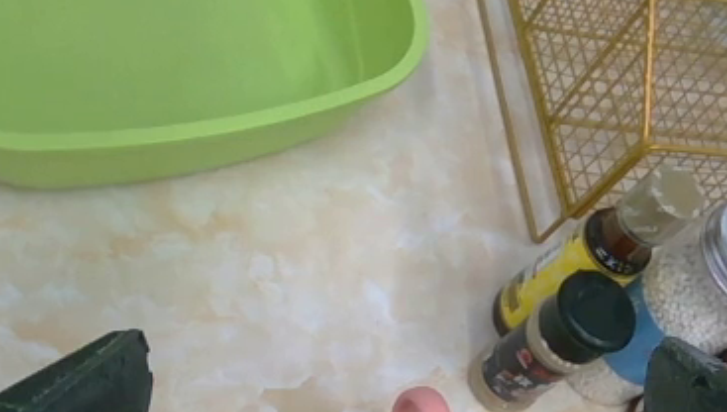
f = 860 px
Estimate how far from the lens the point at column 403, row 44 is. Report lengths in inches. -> 18.9 in.
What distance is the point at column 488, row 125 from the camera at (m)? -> 0.566 m.
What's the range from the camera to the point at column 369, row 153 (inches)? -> 20.6 in.
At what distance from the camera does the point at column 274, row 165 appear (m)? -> 0.498 m.
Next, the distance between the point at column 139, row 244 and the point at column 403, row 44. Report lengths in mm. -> 179 mm.
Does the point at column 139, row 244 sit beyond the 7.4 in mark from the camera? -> Yes.
